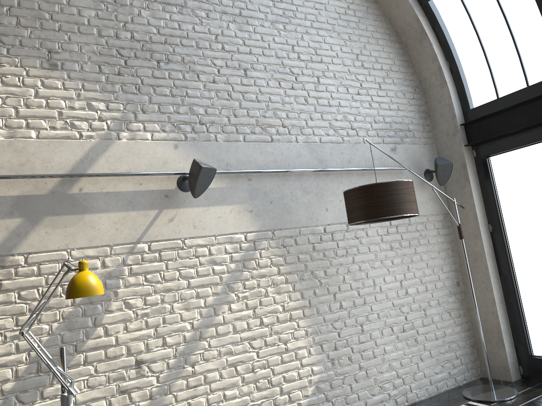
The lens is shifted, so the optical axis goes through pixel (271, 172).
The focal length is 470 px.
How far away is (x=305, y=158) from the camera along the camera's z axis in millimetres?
4378

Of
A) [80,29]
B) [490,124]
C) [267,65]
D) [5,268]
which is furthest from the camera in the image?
[490,124]

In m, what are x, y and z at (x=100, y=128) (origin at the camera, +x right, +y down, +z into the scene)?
(-1.28, -0.33, 3.51)

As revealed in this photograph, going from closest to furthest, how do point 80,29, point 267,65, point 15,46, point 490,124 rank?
point 15,46 < point 80,29 < point 267,65 < point 490,124

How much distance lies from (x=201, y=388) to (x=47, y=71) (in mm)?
2581

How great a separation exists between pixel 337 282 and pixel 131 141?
2.17 meters

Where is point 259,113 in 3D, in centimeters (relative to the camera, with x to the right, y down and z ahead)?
(-11, -53, 424)

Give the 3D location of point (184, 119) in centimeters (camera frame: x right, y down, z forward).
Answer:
(-71, -44, 386)

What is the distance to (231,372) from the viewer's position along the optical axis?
358 centimetres

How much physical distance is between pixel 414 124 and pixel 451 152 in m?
0.50

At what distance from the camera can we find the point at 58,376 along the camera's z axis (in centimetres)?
256

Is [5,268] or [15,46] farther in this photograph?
[15,46]

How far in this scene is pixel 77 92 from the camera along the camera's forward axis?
3488 mm

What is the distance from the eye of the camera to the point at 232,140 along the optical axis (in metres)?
4.04

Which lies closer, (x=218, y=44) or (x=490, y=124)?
(x=218, y=44)

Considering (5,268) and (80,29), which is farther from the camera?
(80,29)

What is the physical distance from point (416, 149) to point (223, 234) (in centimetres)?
252

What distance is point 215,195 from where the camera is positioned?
385 centimetres

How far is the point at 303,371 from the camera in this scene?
3874mm

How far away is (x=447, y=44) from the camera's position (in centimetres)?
514

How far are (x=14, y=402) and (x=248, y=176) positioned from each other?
227cm

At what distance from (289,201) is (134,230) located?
1.39 meters

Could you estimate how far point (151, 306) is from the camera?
3.41 metres
